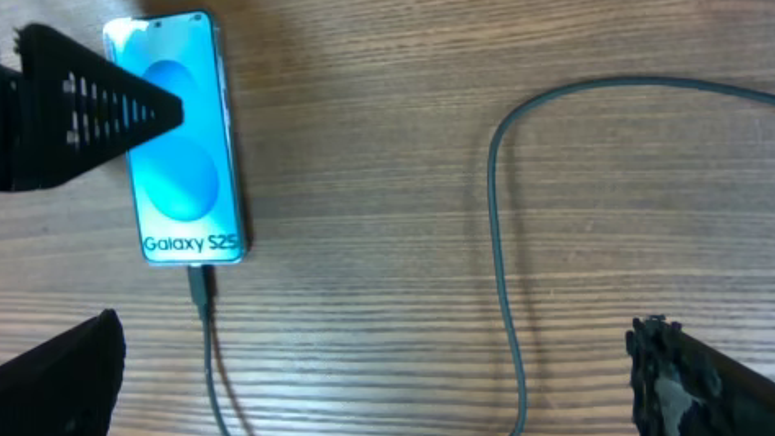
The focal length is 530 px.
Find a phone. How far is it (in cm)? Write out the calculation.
Location: (164, 48)
Edges: (157, 16), (201, 264)
Apparent size = sqrt((201 - 157)^2 + (264 - 16)^2) = 252 px
Actual size: about 14.5 cm
Distance = focal length * actual size / apparent size = 530 * 14.5 / 252 = 30.5 cm
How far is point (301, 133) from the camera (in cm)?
29.8
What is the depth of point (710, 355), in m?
0.076
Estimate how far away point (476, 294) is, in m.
0.285
